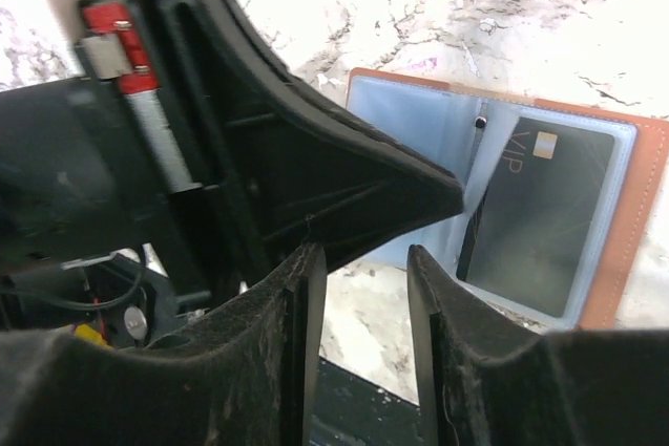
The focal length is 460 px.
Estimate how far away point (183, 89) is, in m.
0.116
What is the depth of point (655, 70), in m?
0.189
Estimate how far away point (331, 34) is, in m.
0.263
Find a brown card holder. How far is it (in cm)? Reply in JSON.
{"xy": [654, 141], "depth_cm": 19.1}
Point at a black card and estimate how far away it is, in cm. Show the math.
Pixel: (530, 220)
Opposite edges: (506, 298), (562, 125)
Size in pixels = sqrt((562 - 506)**2 + (298 - 125)**2) = 182 px
Actual size ~ 8.6 cm
Depth = focal length * actual size / size in pixels = 460 * 8.6 / 182 = 21.7 cm
